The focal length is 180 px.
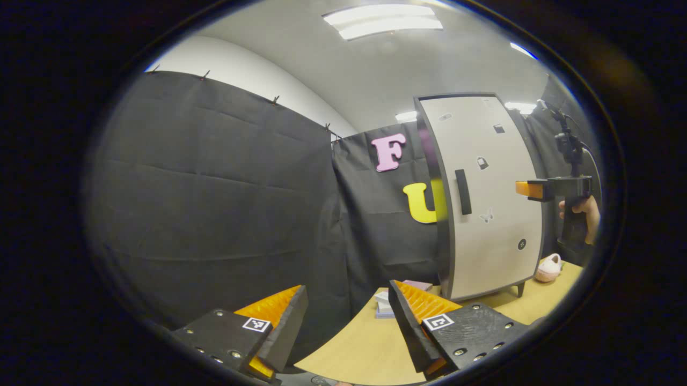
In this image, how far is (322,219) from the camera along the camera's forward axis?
1183 millimetres

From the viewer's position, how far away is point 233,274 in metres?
0.56

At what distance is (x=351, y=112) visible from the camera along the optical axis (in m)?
3.02

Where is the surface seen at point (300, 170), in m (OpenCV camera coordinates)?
(-0.295, -0.192, 1.137)

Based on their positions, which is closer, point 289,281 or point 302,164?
point 289,281

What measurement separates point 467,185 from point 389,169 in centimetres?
92.8

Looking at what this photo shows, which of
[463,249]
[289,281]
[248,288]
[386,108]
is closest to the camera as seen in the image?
[463,249]

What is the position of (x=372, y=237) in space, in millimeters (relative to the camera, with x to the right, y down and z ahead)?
(210, 344, 1179)

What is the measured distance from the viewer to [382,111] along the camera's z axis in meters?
2.97

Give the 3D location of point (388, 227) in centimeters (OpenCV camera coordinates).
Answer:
(31.8, 26.4, 116.7)

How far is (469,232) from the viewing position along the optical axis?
42.6 cm

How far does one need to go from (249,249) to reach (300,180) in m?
0.61

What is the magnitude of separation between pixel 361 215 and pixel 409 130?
3.117ft

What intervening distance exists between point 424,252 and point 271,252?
944mm

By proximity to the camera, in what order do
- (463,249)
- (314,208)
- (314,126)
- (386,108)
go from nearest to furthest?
(463,249) < (314,208) < (314,126) < (386,108)

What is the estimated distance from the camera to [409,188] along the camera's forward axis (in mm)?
1214

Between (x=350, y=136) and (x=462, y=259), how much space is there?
151.8 centimetres

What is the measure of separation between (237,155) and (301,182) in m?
0.48

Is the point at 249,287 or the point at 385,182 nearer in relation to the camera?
the point at 249,287

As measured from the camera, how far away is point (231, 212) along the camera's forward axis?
654 millimetres

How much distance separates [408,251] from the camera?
1054mm

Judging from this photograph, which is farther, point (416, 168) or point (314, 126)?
point (314, 126)

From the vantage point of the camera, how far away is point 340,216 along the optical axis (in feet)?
4.31
